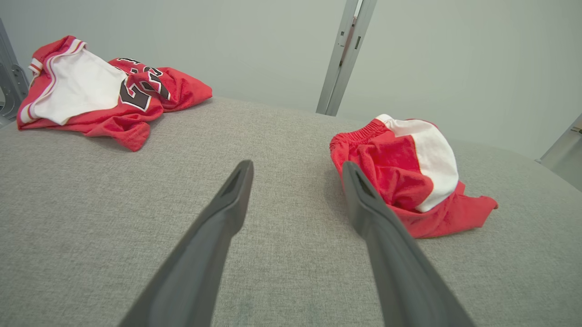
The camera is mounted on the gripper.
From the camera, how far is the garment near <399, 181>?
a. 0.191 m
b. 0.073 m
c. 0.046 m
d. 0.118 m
a
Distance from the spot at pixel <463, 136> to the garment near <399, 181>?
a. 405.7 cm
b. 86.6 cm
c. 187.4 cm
b
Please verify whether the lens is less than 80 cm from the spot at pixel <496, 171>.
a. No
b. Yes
b
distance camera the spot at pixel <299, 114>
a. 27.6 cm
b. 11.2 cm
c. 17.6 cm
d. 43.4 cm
d
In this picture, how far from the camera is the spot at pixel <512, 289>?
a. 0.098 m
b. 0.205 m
b
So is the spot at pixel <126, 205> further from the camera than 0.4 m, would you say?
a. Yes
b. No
b
